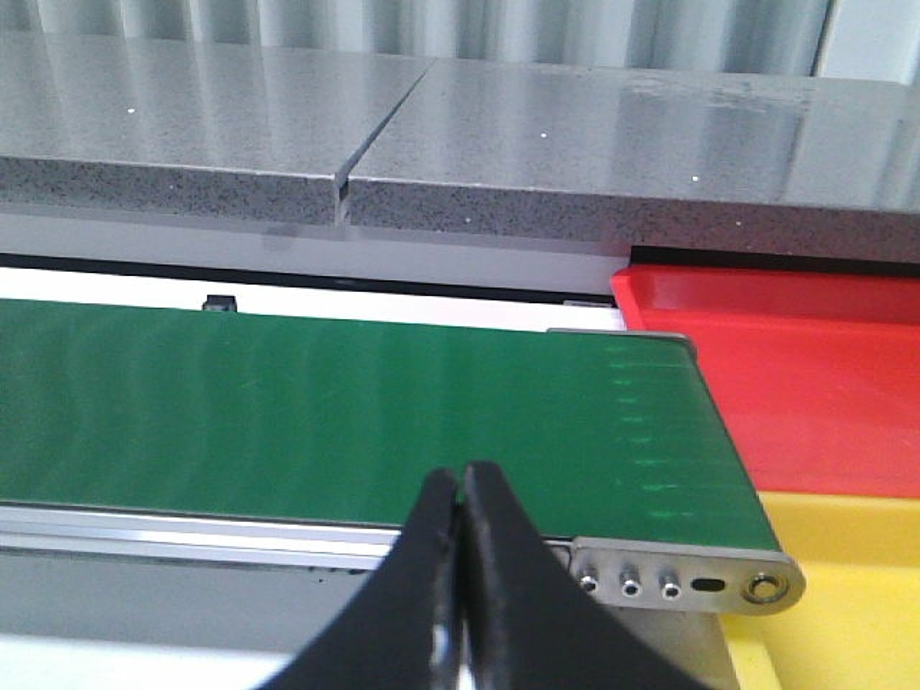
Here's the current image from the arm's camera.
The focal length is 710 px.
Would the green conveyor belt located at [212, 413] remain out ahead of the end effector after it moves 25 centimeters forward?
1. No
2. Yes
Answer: 1.
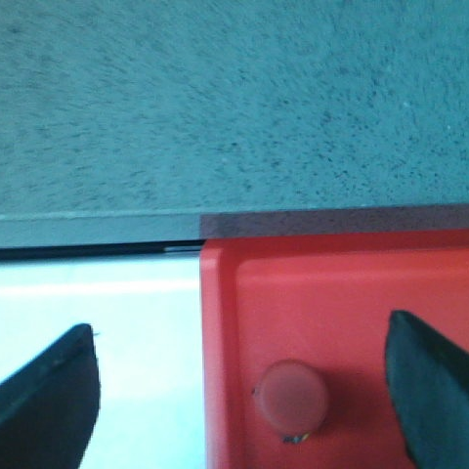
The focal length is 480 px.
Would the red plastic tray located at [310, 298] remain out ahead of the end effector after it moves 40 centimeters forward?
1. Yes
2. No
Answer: 2.
